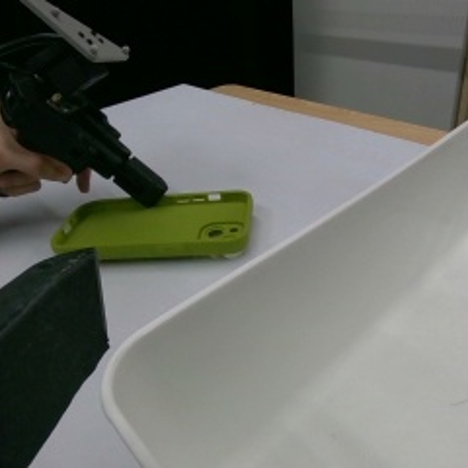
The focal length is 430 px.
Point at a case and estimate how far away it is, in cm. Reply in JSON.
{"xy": [143, 229], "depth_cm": 34.0}
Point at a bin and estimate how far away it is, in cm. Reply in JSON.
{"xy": [404, 242], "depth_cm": 23.7}
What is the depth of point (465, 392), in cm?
20.5
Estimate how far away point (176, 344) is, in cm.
14.0
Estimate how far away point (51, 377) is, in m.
0.070
